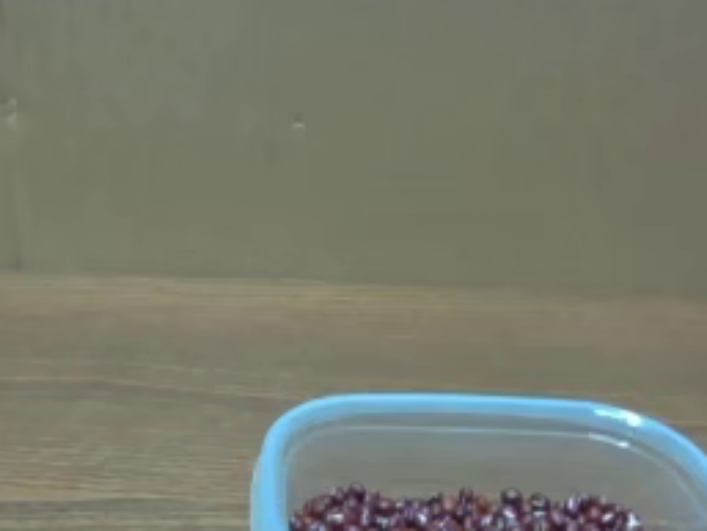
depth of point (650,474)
0.350 m
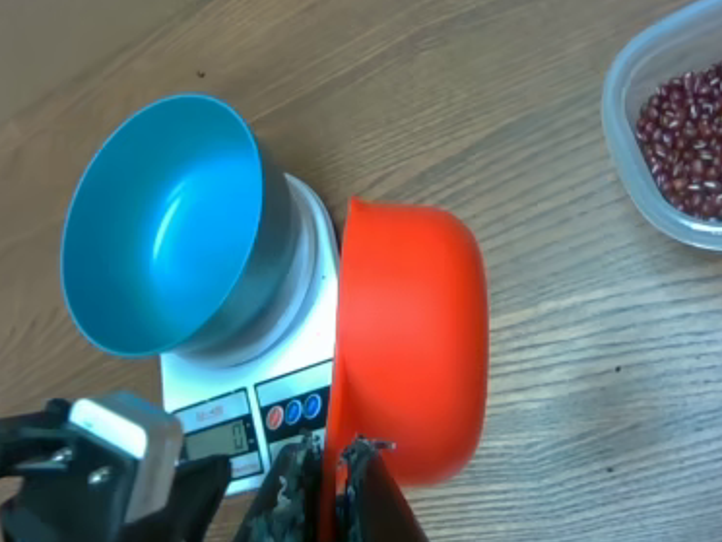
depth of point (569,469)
0.336 m
